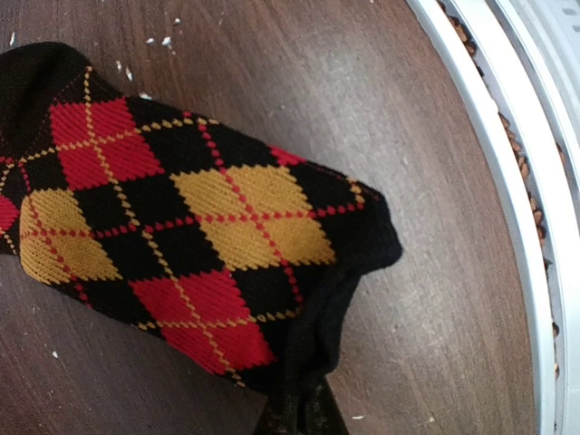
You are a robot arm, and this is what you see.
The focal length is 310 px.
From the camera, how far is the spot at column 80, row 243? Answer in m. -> 0.090 metres.
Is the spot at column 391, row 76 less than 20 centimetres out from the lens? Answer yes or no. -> Yes.
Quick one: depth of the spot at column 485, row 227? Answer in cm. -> 10.2 centimetres.
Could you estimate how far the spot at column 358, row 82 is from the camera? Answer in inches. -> 3.9 inches.
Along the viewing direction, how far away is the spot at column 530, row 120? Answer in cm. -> 10.1 centimetres.
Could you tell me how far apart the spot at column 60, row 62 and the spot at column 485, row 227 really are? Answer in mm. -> 187 millimetres.
